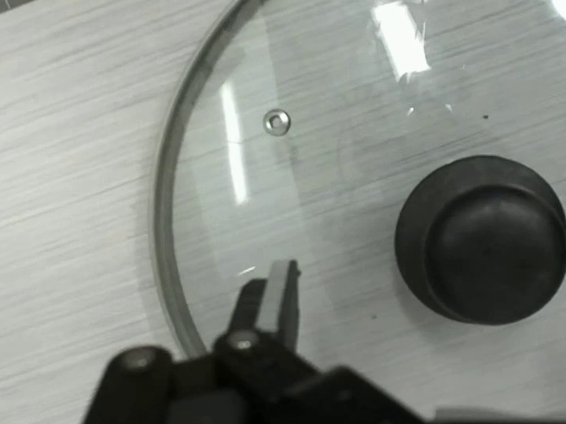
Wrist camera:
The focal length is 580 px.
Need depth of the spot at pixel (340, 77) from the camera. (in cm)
23.4 cm.

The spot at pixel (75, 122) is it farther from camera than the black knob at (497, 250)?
Yes.

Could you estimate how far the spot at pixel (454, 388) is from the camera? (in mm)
247 mm.

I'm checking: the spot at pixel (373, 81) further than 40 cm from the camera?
No.

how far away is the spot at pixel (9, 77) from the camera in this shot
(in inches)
10.1 in.

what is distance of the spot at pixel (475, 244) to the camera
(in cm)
17.4 cm.

